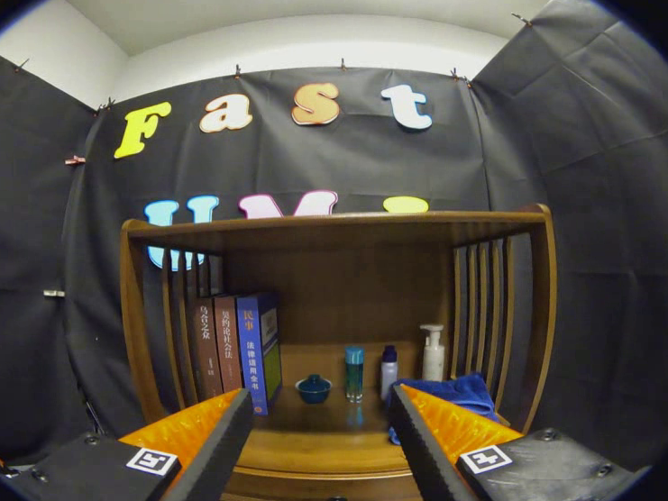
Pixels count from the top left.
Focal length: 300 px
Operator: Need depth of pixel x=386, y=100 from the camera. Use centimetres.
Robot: 112.2
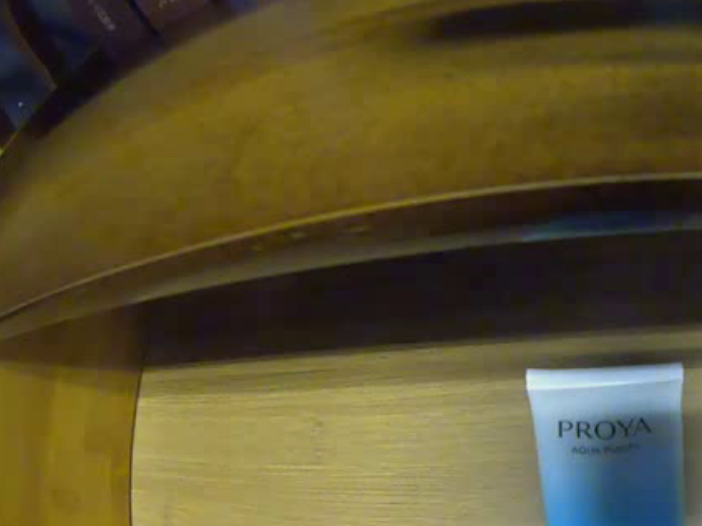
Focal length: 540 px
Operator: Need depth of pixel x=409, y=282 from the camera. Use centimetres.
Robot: 17.9
